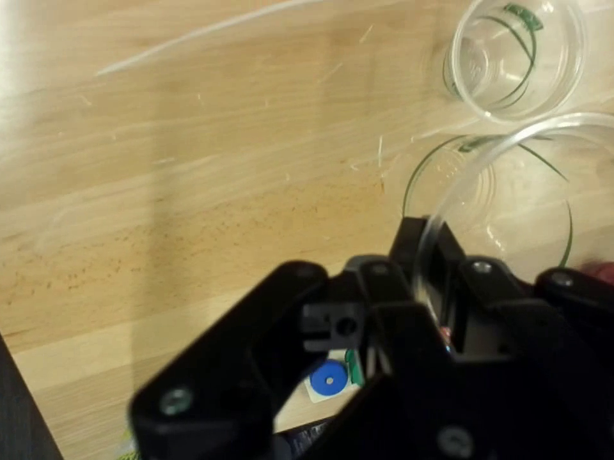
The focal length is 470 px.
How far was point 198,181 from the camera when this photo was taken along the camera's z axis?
430mm

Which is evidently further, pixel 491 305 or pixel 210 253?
pixel 210 253

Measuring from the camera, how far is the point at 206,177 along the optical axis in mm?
429

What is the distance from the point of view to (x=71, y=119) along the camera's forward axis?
0.42 m

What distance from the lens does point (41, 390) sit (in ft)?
1.53

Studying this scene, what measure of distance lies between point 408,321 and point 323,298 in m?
0.03

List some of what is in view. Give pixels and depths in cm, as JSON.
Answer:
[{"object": "wooden tabletop", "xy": [241, 216], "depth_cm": 43.8}, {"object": "standing cups", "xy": [519, 61], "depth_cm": 41.4}]

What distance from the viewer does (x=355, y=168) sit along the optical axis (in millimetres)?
433

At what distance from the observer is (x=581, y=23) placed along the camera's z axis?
1.316ft

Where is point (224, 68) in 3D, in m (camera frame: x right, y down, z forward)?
(-0.070, -0.139, 0.411)

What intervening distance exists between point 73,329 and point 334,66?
0.34 m

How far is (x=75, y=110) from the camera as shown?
414 mm

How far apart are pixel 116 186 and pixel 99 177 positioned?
1.6cm

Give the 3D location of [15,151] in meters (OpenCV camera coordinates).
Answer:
(-0.246, -0.067, 0.419)

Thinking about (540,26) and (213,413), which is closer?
(213,413)

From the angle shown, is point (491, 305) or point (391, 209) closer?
point (491, 305)

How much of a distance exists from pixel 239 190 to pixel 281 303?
33.1cm

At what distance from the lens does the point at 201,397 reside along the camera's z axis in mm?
84
